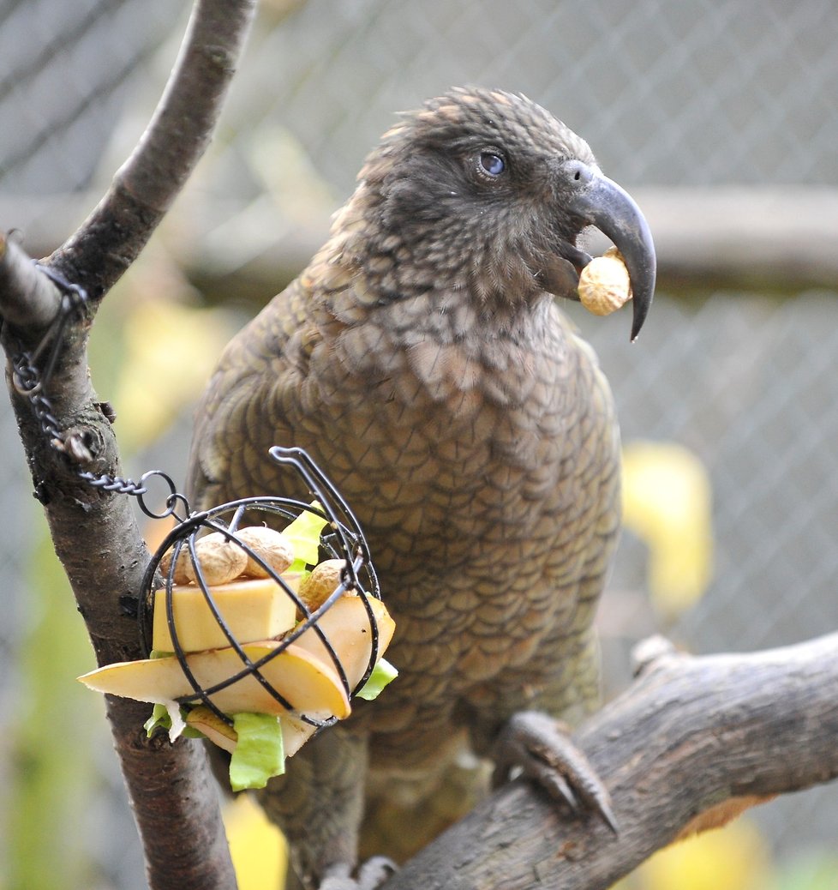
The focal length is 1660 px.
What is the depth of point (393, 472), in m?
0.697
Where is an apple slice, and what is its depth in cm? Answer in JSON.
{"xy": [236, 696], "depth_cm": 52.6}
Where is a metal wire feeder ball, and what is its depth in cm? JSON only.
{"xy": [229, 526], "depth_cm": 57.3}
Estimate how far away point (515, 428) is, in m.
0.703
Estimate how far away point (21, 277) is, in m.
0.489
